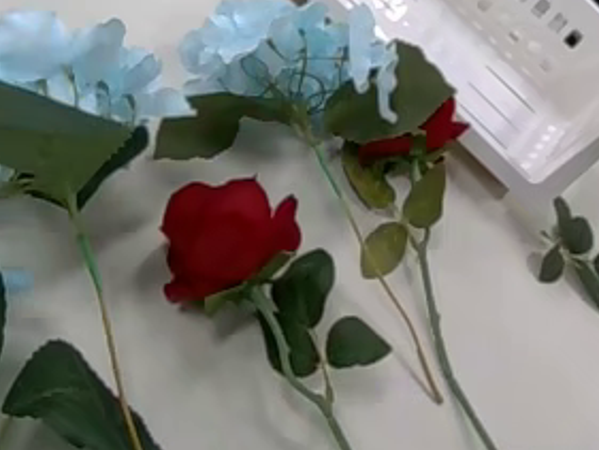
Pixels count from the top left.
(1) Give your best guess for how wide the deep-red fabric rose at pixel (209, 237) is.
1) 12.7cm
2) 21.6cm
3) 36.8cm
4) 7.5cm
Solution: 4
(2) Tell me how far into the scene the red flower at pixel (444, 124) sits, measured from the camera.
1) 34.5cm
2) 65.4cm
3) 124.0cm
4) 235.0cm
Solution: 2
(3) Looking at this photo, is the deep-red fabric rose at pixel (209, 237) or the blue flower at pixel (252, 43) farther from where the picture was taken?
1) the deep-red fabric rose
2) the blue flower
Solution: 2
